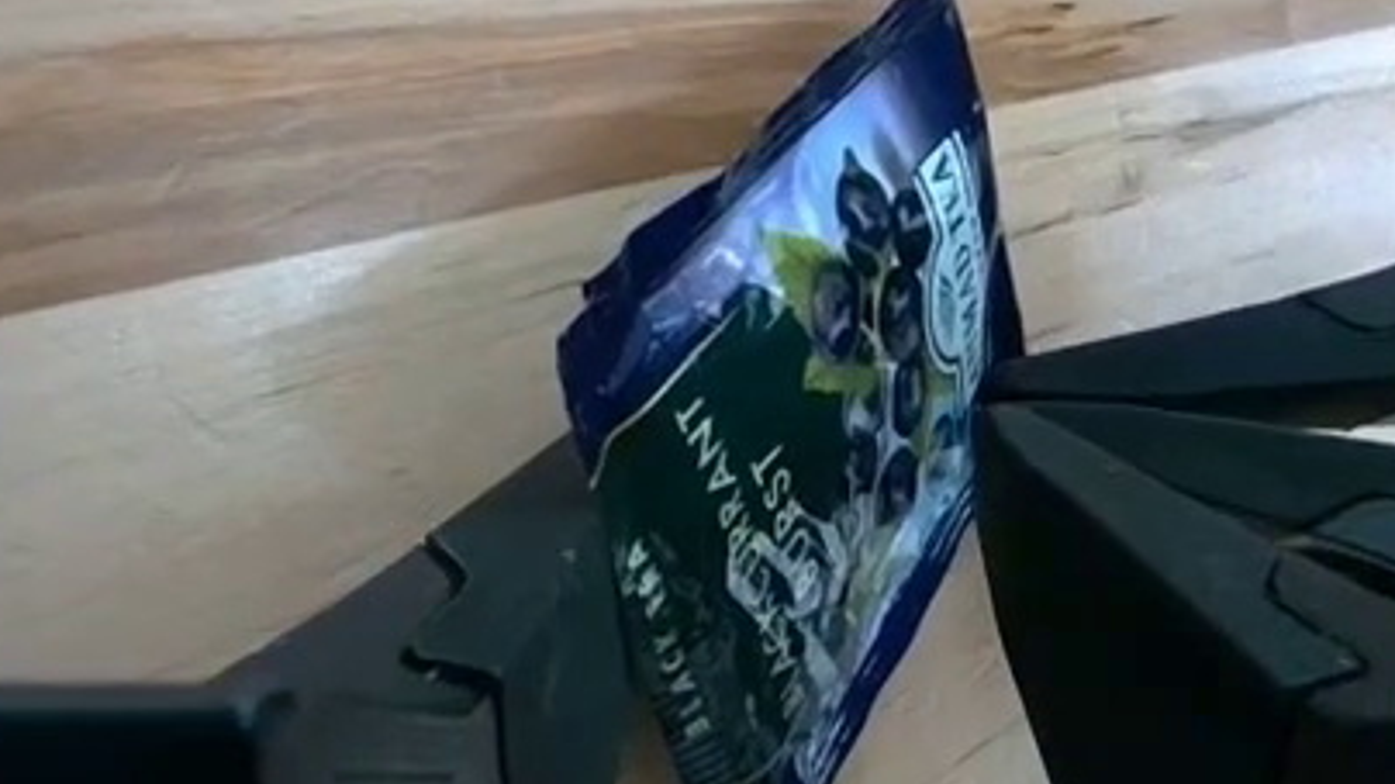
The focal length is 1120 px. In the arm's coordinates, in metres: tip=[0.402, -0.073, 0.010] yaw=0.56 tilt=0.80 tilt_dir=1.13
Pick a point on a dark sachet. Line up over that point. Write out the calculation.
Dark sachet: at (785, 340)
Going straight down, the gripper lands at: (830, 463)
Offset right in the image ~ -0.008 m
Offset up in the image ~ 0.012 m
Image right, in the arm's axes = (cos(yaw), sin(yaw)) = (cos(0.56), sin(0.56)) = (0.847, 0.531)
Image up, in the arm's axes = (-sin(yaw), cos(yaw)) = (-0.531, 0.847)
Move = offset right * image right + offset up * image up = -0.008 * (0.847, 0.531) + 0.012 * (-0.531, 0.847) = (-0.013, 0.006) m
Target = tip + move = (0.402, -0.073) + (-0.013, 0.006) = (0.389, -0.067) m
Length of the move = sqrt((-0.013)**2 + 0.006**2) = 0.014 m
Lined up before the move (within 0.02 m)? 0.014 < 0.02, so yes
